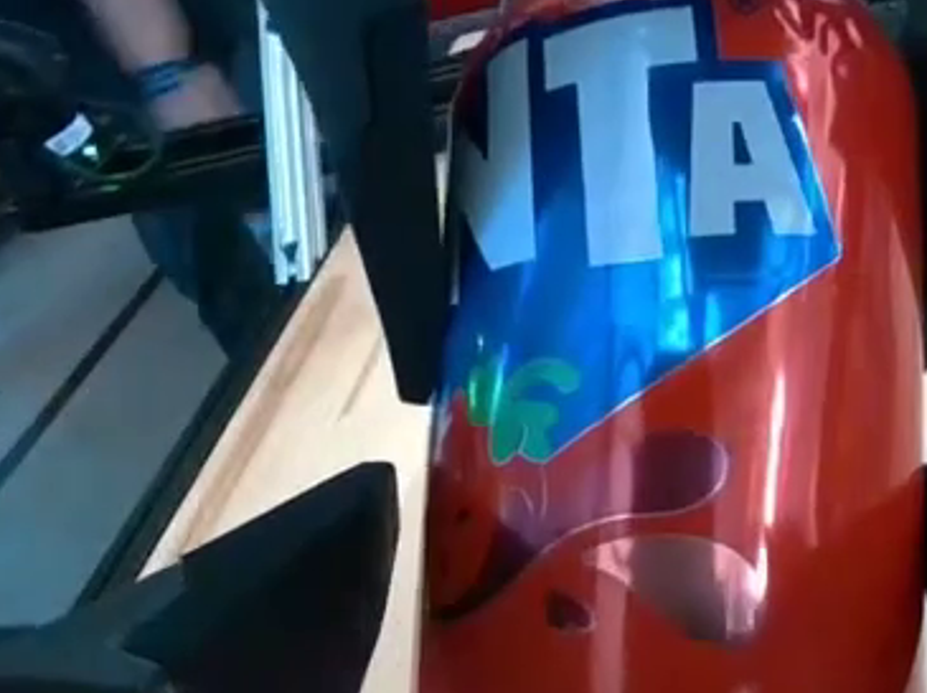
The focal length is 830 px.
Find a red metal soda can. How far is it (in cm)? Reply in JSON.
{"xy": [674, 600], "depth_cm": 8.1}
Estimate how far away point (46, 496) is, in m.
1.688
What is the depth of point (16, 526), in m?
1.647
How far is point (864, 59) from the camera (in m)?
0.095
